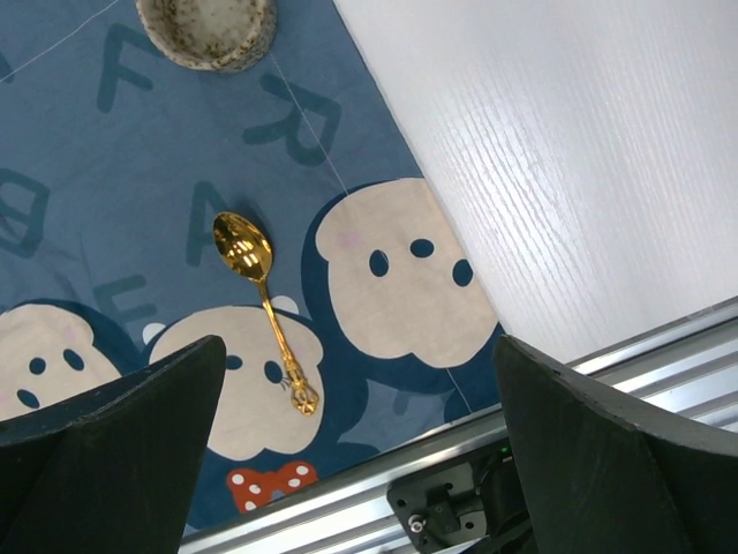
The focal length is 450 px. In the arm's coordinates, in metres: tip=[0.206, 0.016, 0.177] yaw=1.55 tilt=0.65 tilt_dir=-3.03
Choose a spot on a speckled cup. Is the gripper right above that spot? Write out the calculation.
Speckled cup: pixel (205, 35)
Spot straight below the gripper: (383, 256)
Error right in the image ≈ -0.112 m
Error up in the image ≈ 0.137 m
Image right, in the arm's axes = (cos(yaw), sin(yaw)) = (cos(1.55), sin(1.55)) = (0.021, 1.000)
Image up, in the arm's axes = (-sin(yaw), cos(yaw)) = (-1.000, 0.021)
Move = error right * image right + error up * image up = -0.112 * (0.021, 1.000) + 0.137 * (-1.000, 0.021) = (-0.139, -0.109) m
New position = tip + move = (0.206, 0.016) + (-0.139, -0.109) = (0.067, -0.093) m
Length of the move = sqrt((-0.139)^2 + (-0.109)^2) = 0.177 m
Lined up (within 0.02 m)? 0.177 >= 0.02, so no
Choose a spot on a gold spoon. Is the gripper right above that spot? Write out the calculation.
Gold spoon: pixel (245, 248)
Spot straight below the gripper: (383, 256)
Error right in the image ≈ -0.090 m
Error up in the image ≈ 0.005 m
Image right, in the arm's axes = (cos(yaw), sin(yaw)) = (cos(1.55), sin(1.55)) = (0.021, 1.000)
Image up, in the arm's axes = (-sin(yaw), cos(yaw)) = (-1.000, 0.021)
Move = error right * image right + error up * image up = -0.090 * (0.021, 1.000) + 0.005 * (-1.000, 0.021) = (-0.007, -0.090) m
New position = tip + move = (0.206, 0.016) + (-0.007, -0.090) = (0.199, -0.074) m
Length of the move = sqrt((-0.007)^2 + (-0.090)^2) = 0.090 m
Lined up (within 0.02 m)? 0.090 >= 0.02, so no
